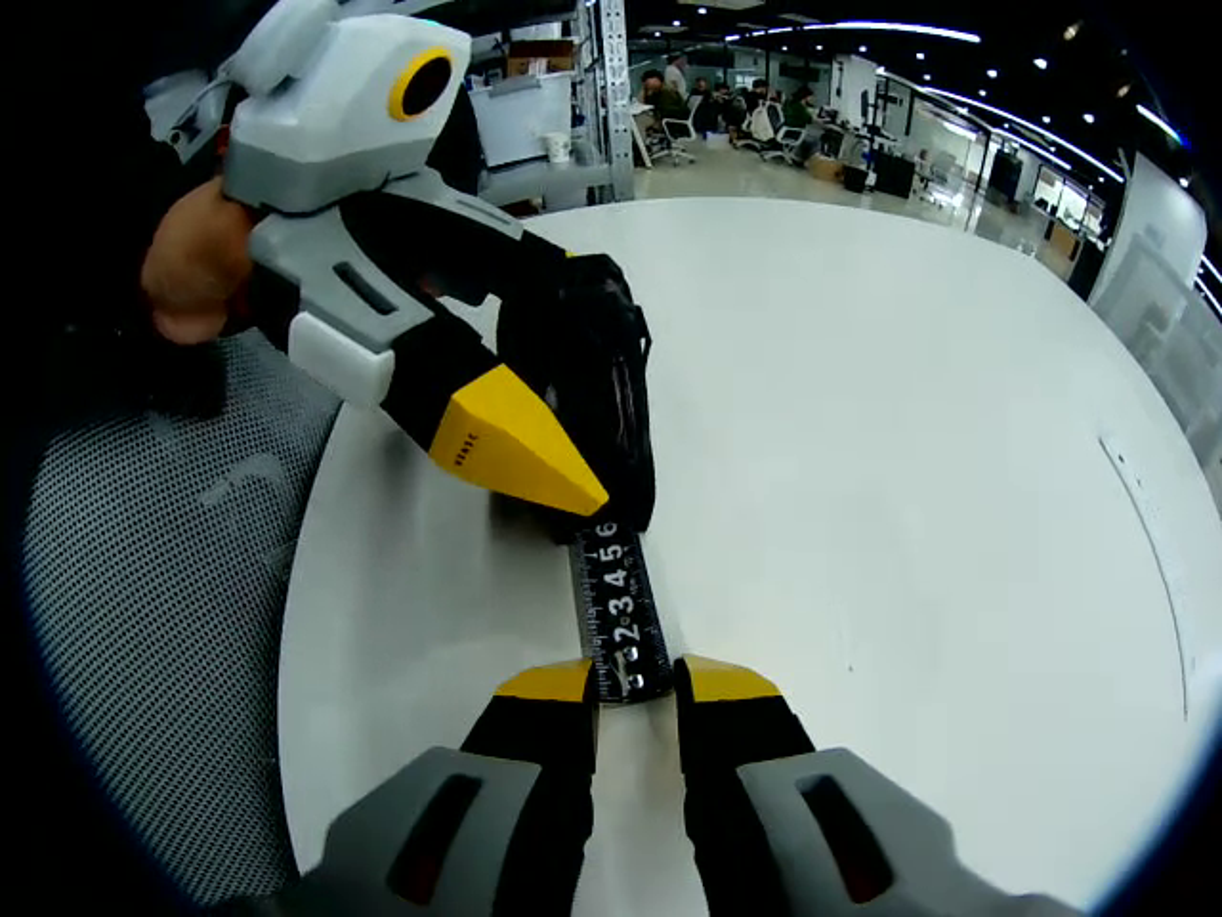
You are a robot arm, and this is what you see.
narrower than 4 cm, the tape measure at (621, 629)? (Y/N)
Y
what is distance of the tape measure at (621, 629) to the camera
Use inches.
Approx. 4.6 in
